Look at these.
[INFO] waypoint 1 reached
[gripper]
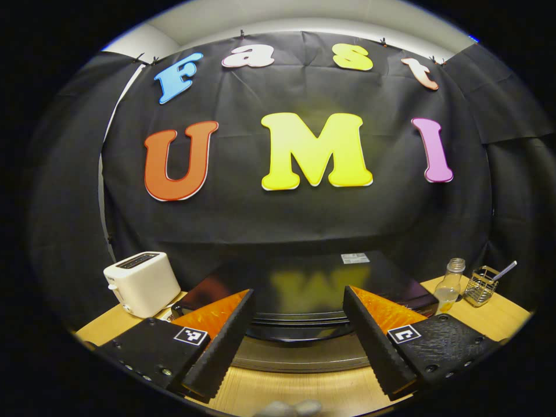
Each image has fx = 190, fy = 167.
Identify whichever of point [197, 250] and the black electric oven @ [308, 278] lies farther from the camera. point [197, 250]
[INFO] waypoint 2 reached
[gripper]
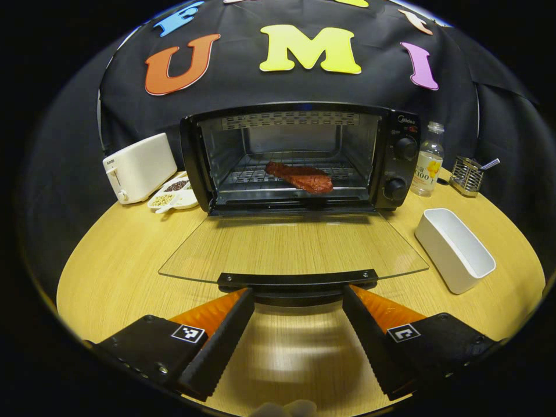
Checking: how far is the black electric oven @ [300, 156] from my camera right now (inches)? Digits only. 17.2
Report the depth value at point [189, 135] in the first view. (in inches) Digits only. 21.4
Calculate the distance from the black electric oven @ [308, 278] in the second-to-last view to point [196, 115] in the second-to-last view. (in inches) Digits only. 26.5
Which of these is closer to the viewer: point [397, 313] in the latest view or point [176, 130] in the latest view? point [397, 313] in the latest view
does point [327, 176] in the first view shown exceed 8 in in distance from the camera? Yes
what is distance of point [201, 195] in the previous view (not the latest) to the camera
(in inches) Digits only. 21.3
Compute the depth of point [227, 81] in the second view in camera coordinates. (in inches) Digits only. 17.5
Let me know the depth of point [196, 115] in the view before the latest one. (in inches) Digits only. 21.4
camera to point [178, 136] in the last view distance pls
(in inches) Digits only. 20.8
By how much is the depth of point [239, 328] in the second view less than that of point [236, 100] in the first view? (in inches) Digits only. 17.4
